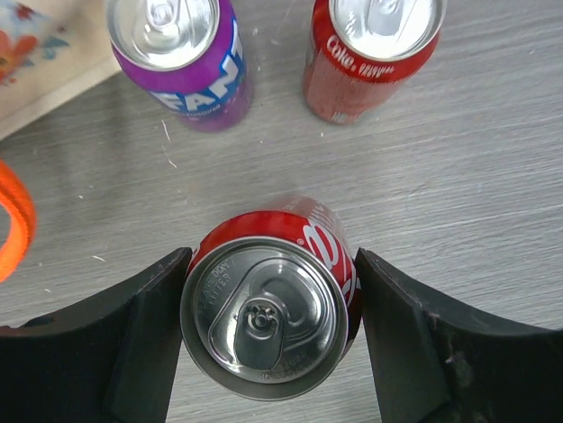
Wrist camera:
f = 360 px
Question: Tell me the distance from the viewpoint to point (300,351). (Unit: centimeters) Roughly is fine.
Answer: The depth is 11 centimeters.

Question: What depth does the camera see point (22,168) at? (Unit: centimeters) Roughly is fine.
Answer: 28 centimeters from the camera.

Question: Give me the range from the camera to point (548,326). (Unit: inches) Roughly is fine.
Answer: 11 inches.

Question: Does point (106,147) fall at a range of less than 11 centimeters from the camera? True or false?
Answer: false

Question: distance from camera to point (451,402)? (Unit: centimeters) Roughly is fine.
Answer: 7 centimeters.

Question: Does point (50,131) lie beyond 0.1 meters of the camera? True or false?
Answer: true

